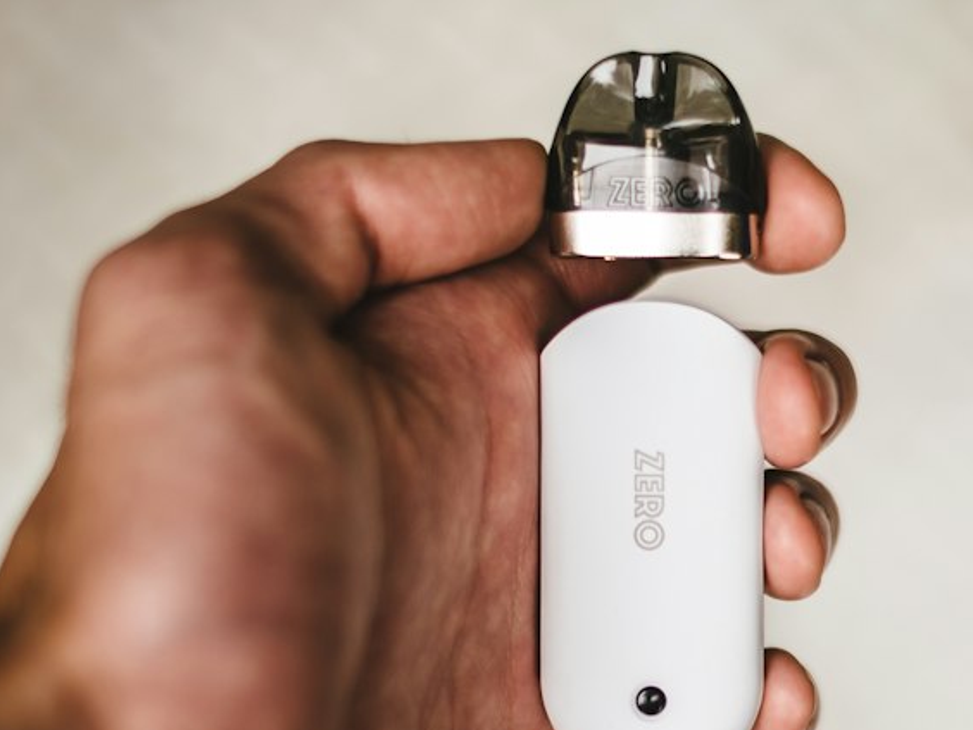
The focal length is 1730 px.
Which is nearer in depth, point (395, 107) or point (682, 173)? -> point (682, 173)
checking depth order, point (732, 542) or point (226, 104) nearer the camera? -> point (732, 542)
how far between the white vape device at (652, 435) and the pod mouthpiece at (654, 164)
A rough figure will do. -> about 4 centimetres
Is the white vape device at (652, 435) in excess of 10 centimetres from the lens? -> yes
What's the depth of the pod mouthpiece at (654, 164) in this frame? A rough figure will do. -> about 23 centimetres
